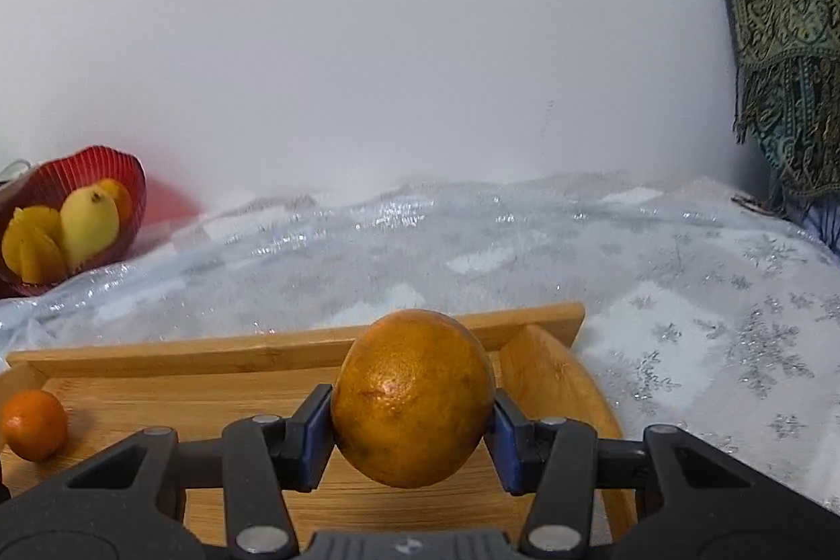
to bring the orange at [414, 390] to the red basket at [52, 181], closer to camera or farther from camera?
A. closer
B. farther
B.
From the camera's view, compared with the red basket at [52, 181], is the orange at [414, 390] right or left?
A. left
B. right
B.
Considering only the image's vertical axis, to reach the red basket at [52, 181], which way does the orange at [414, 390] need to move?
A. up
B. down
A.
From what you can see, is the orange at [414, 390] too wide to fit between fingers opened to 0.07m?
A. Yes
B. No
B.
